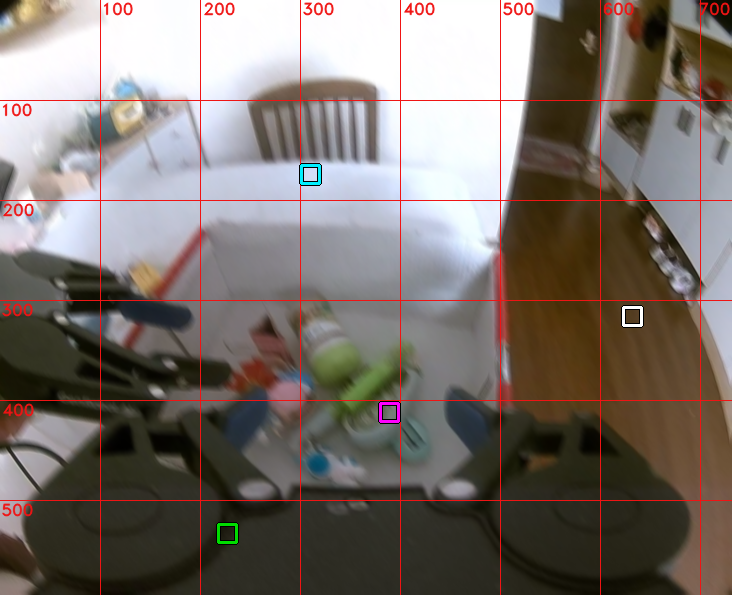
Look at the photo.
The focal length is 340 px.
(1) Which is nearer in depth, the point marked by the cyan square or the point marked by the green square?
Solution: the point marked by the green square
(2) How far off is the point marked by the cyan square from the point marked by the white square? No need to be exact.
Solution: 151 centimetres
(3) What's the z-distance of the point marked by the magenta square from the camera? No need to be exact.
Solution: 25 centimetres
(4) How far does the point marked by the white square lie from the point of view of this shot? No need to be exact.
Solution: 120 centimetres
